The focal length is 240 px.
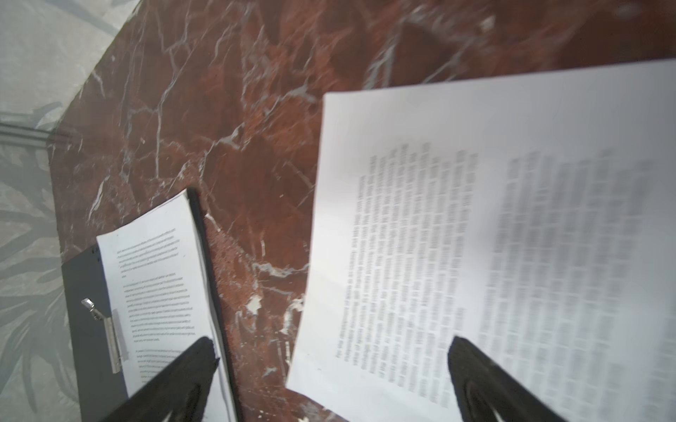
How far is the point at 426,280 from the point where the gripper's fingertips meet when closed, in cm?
8.1

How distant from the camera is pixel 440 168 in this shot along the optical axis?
0.463 feet

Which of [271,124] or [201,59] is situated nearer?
[271,124]

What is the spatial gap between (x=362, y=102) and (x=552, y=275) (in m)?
0.141

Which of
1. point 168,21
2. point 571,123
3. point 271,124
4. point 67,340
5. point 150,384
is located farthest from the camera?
point 67,340

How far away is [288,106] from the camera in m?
0.194

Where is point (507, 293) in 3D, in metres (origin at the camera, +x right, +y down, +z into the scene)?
(0.096, 0.041, 0.127)

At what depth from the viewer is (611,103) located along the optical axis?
0.350ft

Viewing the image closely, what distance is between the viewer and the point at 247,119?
8.53 inches

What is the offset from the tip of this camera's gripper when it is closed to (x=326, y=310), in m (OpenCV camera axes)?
(-0.002, 0.020, 0.088)

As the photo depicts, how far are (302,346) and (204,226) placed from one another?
15.4cm

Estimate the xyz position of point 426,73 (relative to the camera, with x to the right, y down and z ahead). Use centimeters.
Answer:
(5.9, -7.9, 14.3)

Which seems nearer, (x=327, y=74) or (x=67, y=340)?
(x=327, y=74)

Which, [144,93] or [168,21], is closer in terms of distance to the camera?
[168,21]

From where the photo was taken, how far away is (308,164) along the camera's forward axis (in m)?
0.186

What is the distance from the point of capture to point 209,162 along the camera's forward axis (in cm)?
24.6

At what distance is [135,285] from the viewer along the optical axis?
0.319m

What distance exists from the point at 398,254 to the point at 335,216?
5.1 cm

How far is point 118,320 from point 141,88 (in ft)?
0.997

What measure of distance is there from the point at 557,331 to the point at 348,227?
12.2 centimetres

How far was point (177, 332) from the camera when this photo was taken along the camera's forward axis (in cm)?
27.6

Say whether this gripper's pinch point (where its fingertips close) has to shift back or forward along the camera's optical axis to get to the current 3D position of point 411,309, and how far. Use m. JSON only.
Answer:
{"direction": "forward", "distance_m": 0.058}

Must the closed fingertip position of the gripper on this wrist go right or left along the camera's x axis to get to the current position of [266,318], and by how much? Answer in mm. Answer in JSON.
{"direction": "left", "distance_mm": 56}

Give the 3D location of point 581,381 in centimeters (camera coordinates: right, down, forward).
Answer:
(12.2, 7.7, 11.5)

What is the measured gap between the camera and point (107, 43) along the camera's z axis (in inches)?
15.05

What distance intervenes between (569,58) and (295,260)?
195 millimetres

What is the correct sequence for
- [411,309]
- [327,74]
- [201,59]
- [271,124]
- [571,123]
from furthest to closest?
[201,59], [271,124], [327,74], [411,309], [571,123]
